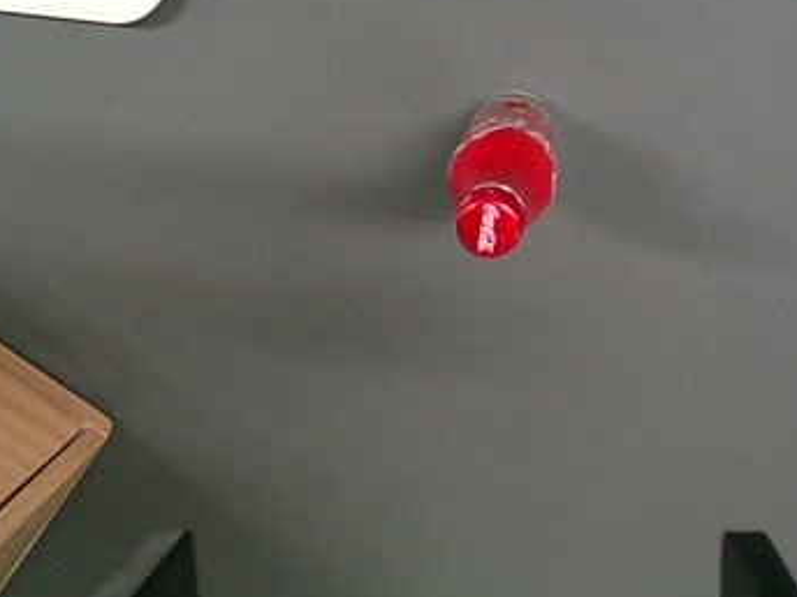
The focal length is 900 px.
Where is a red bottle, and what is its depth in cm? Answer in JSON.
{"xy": [501, 174], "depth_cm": 39.1}
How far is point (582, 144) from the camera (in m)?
0.541
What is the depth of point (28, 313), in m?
0.603
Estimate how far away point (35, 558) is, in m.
0.670
